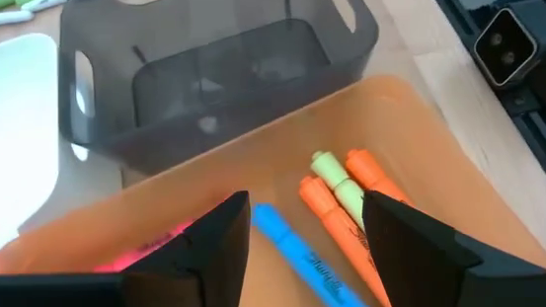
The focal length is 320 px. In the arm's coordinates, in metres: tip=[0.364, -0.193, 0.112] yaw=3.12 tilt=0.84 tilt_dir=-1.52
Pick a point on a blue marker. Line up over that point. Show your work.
Blue marker: pixel (338, 296)
Spot straight below the gripper: (303, 253)
Offset right in the image ≈ 0.019 m
Offset up in the image ≈ -0.025 m
Image right, in the arm's axes = (cos(yaw), sin(yaw)) = (cos(3.12), sin(3.12)) = (-1.000, 0.022)
Image up, in the arm's axes = (-sin(yaw), cos(yaw)) = (-0.022, -1.000)
Move = offset right × image right + offset up × image up = 0.019 × (-1.000, 0.022) + (-0.025) × (-0.022, -1.000) = (-0.018, 0.025) m
New position = tip + move = (0.364, -0.193) + (-0.018, 0.025) = (0.346, -0.168) m
Distance to move = √((-0.018)² + 0.025²) = 0.031 m
Lined up already (within 0.02 m)? 0.031 ≥ 0.02, so no
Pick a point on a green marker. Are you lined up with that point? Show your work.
Green marker: pixel (327, 167)
Spot straight below the gripper: (303, 253)
Offset right in the image ≈ 0.018 m
Offset up in the image ≈ 0.056 m
Image right, in the arm's axes = (cos(yaw), sin(yaw)) = (cos(3.12), sin(3.12)) = (-1.000, 0.022)
Image up, in the arm's axes = (-sin(yaw), cos(yaw)) = (-0.022, -1.000)
Move = offset right × image right + offset up × image up = 0.018 × (-1.000, 0.022) + 0.056 × (-0.022, -1.000) = (-0.019, -0.056) m
New position = tip + move = (0.364, -0.193) + (-0.019, -0.056) = (0.345, -0.249) m
Distance to move = √((-0.019)² + (-0.056)²) = 0.059 m
Lined up (within 0.02 m)? 0.059 ≥ 0.02, so no
